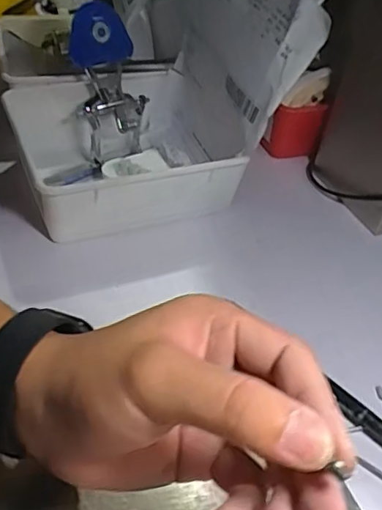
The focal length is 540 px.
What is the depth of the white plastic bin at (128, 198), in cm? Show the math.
Edge pixels: (23, 167), (241, 123)
Physical size ≈ 19.1 cm
Apparent size = √((241 − 23)² + (167 − 123)²) = 222 px
Depth = focal length × physical size / apparent size = 540 × 19.1 / 222 = 46.5 cm
